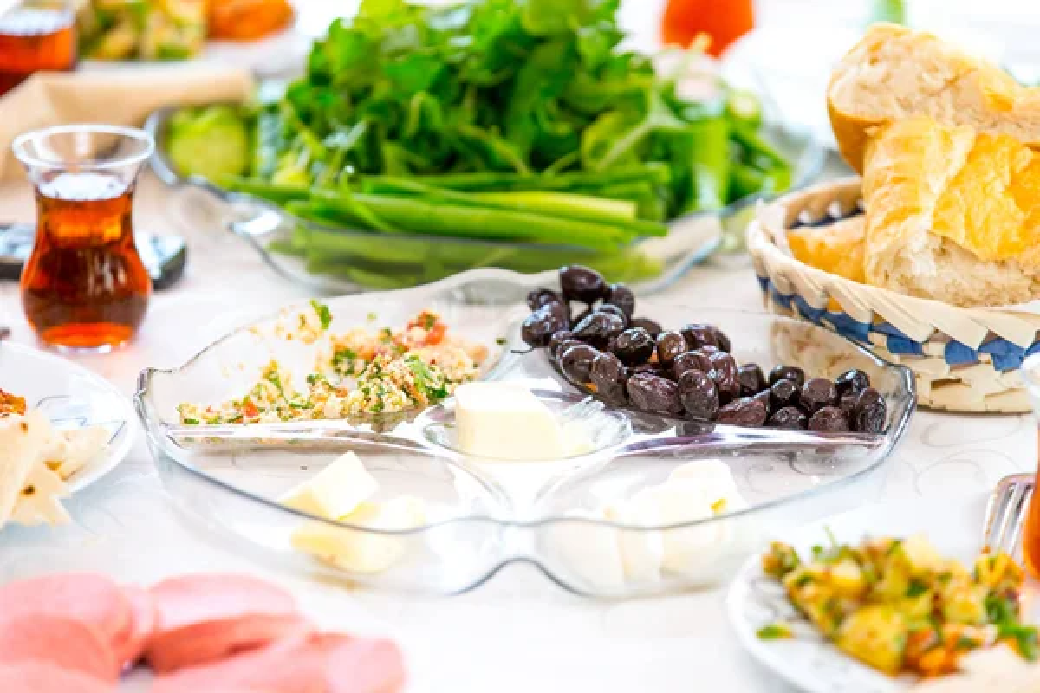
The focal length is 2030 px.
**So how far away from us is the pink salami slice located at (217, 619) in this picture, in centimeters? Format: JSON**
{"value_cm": 57.9}

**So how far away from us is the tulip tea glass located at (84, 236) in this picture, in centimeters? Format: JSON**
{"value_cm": 80.2}

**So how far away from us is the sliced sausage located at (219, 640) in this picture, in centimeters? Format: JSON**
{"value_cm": 57.8}

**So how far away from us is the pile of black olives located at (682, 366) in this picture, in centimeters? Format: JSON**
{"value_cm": 72.3}

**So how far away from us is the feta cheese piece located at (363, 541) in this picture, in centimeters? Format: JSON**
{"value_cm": 63.6}

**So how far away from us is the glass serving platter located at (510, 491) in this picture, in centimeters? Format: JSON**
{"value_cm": 66.7}

